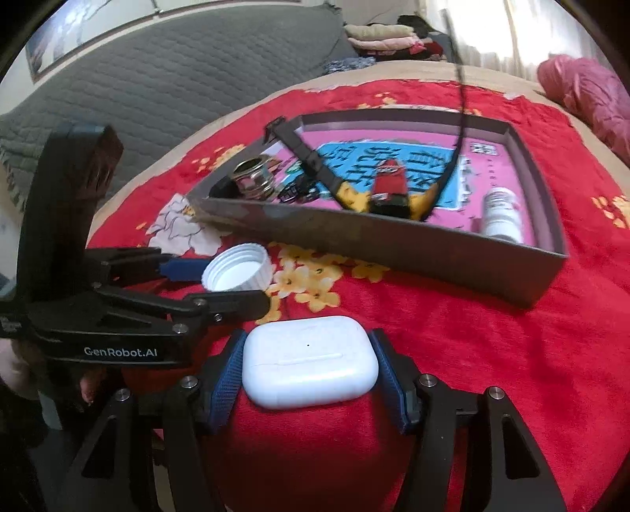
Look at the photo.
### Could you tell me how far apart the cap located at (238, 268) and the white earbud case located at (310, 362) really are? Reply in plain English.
Somewhere around 103 millimetres.

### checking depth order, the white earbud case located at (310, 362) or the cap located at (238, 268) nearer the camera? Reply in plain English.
Looks like the white earbud case.

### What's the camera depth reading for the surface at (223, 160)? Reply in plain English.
I'd say 347 millimetres.

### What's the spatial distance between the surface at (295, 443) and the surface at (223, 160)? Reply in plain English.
Best guess: 387 millimetres.

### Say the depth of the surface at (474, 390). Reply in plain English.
Roughly 81 millimetres from the viewpoint.

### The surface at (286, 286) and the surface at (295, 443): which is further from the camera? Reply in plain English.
Farther: the surface at (286, 286)

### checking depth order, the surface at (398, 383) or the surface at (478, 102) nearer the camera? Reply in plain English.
Going with the surface at (398, 383).

